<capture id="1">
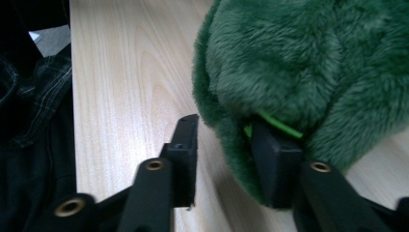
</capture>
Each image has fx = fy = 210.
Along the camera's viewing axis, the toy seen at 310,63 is 3.4 inches out.
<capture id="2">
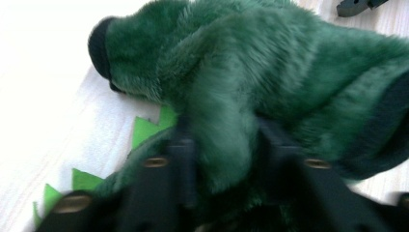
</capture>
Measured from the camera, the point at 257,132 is 3.5 inches away.
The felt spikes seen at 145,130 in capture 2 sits 5.6 inches from the camera.
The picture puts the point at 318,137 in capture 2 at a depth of 3.5 inches.
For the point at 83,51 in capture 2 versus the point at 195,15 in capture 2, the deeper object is the point at 83,51 in capture 2.
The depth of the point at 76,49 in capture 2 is 5.9 inches.
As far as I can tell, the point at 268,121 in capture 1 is 3.1 inches from the camera.
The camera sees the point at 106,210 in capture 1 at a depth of 2.5 inches.
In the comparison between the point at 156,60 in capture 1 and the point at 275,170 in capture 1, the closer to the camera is the point at 275,170 in capture 1.
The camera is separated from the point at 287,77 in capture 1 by 3.5 inches.
